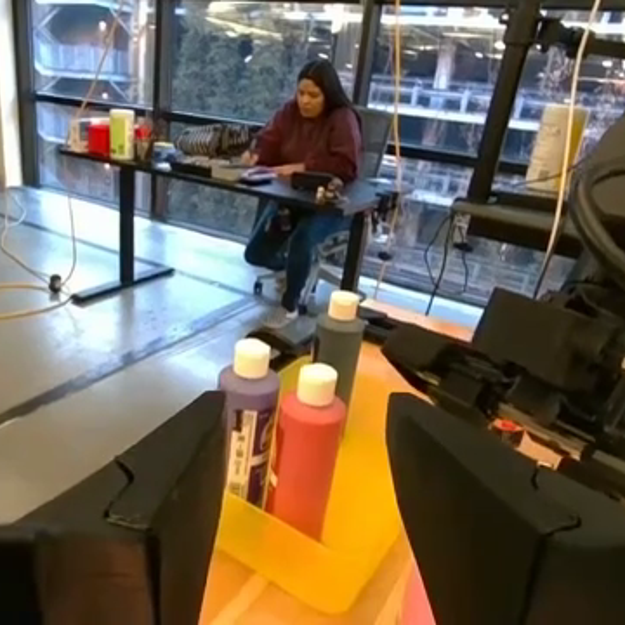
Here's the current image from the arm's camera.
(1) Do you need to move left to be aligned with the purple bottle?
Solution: Yes.
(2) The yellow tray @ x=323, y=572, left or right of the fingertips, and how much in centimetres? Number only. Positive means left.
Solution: -3.9
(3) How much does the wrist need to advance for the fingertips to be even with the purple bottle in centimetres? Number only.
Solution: 29.3
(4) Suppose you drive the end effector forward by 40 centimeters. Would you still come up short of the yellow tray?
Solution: No.
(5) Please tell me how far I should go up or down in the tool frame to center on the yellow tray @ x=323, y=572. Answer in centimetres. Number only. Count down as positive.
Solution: 24.9
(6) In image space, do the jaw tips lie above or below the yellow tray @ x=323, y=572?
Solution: Above.
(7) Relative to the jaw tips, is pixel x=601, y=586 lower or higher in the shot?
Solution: Lower.
